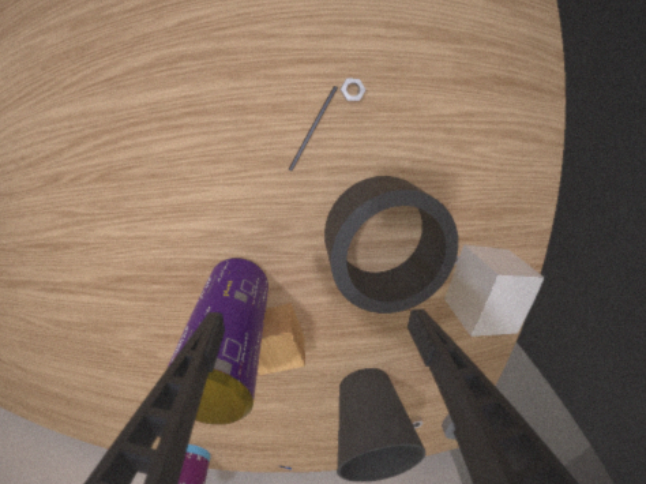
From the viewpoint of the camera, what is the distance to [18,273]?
23.9cm

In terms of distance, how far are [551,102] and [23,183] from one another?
21.36 inches

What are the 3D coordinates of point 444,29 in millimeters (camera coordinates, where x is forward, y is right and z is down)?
(193, 105, -169)

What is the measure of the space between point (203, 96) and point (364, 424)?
31.1 cm

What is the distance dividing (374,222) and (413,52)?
5.68 inches

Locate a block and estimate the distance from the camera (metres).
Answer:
(281,341), 0.241 metres

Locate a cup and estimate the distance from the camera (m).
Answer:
[374,428], 0.239 m

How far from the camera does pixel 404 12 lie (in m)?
0.19

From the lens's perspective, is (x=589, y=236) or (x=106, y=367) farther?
(x=589, y=236)

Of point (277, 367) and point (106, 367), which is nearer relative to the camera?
point (277, 367)

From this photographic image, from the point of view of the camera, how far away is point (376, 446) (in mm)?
219

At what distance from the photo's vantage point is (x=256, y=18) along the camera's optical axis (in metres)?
0.18

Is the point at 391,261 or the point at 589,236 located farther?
the point at 589,236

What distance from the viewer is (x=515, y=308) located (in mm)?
233

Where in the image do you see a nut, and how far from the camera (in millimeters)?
(359, 86), 203 millimeters

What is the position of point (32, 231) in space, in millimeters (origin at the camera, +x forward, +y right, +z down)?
(222, -312, -7)

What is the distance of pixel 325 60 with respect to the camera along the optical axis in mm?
199

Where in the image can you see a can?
[240, 342]

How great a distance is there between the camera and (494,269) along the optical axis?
22.5 centimetres

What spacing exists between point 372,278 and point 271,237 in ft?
0.30

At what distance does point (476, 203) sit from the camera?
0.840 ft

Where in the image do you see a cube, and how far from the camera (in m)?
[492, 291], 0.221 m
